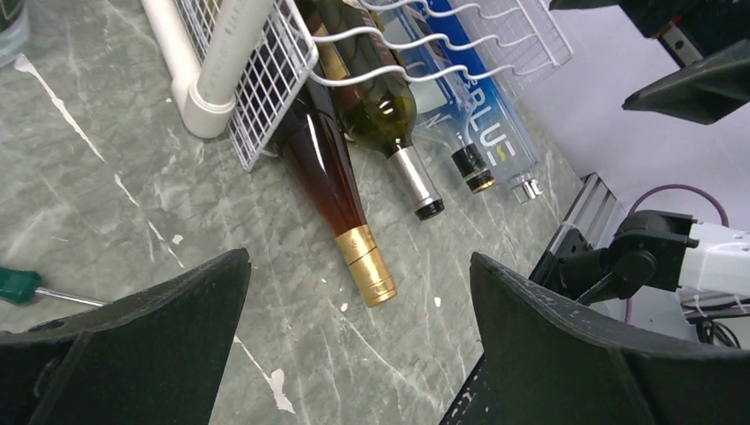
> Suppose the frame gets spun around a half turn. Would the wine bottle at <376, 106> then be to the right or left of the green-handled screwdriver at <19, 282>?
left
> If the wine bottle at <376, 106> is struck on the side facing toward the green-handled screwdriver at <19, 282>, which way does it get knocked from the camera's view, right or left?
right
